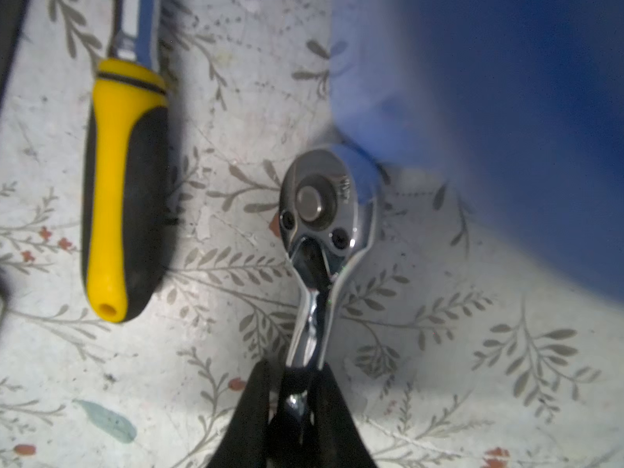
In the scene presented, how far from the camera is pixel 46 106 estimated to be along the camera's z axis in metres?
0.071

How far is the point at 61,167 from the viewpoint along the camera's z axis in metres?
0.075

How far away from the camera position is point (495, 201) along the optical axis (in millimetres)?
90

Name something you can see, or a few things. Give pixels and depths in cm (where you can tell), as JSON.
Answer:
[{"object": "yellow-and-black handle", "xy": [123, 194], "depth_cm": 6.4}, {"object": "chrome ratchet", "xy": [321, 203]}]

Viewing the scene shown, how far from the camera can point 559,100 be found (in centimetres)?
8.4

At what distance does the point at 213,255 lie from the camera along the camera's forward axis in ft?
0.280

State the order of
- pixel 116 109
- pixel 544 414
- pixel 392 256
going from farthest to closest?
pixel 544 414 → pixel 392 256 → pixel 116 109

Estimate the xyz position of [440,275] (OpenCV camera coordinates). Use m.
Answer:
(0.044, 0.013, 0.095)

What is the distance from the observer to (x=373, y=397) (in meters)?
0.104

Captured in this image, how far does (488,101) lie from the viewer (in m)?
0.082

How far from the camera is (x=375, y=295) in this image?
0.094 metres

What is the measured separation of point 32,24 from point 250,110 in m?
0.063

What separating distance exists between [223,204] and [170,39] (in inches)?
1.81

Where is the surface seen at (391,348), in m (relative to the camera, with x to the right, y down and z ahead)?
(0.029, 0.039, 0.099)

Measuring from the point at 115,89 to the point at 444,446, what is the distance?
0.527 ft

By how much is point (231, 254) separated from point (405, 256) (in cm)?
5.9

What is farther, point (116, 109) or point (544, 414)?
point (544, 414)

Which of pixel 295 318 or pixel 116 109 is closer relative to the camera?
pixel 116 109
